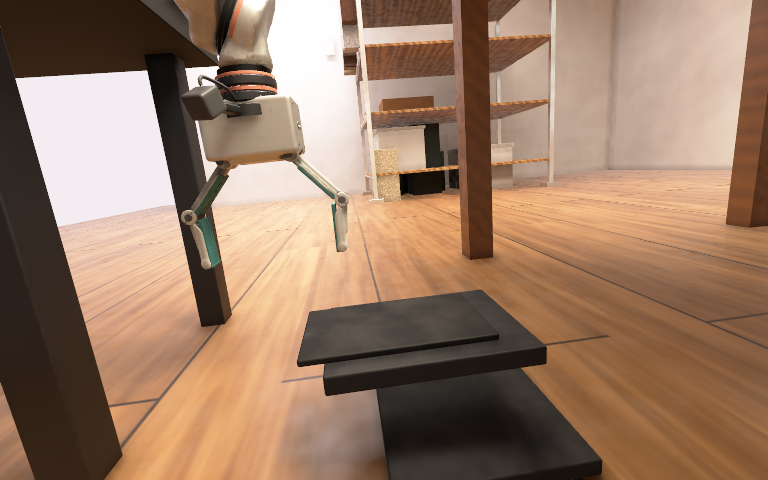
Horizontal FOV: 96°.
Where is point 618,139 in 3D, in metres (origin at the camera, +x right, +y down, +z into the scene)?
(2.343, -1.004, 3.471)

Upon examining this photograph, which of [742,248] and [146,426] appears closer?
[146,426]

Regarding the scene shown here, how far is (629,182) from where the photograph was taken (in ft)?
7.431

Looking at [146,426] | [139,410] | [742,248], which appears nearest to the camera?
[146,426]

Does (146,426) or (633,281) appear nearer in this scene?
(146,426)

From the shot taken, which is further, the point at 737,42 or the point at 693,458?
the point at 737,42

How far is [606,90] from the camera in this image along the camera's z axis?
11.418ft

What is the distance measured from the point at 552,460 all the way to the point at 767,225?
112.3 cm

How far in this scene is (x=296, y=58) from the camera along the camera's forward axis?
3115mm

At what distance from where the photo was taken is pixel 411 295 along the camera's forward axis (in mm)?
654

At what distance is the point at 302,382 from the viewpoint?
0.412 metres

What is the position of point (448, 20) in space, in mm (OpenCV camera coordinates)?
(538, -1832, 2900)

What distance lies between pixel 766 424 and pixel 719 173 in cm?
286.6

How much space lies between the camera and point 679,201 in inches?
55.19

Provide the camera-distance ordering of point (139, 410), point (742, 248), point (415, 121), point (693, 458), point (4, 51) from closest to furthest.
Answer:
point (4, 51) < point (693, 458) < point (139, 410) < point (742, 248) < point (415, 121)

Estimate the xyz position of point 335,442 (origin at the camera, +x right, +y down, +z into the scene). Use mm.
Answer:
(-44, 185, 317)

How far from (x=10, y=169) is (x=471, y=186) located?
0.738 m

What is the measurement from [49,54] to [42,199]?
364mm

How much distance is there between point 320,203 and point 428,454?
2.533 meters

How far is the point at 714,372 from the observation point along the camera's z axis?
36.6 cm

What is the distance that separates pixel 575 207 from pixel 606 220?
1.083 ft

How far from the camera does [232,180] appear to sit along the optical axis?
3260mm

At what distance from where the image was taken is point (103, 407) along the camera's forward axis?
30.5cm
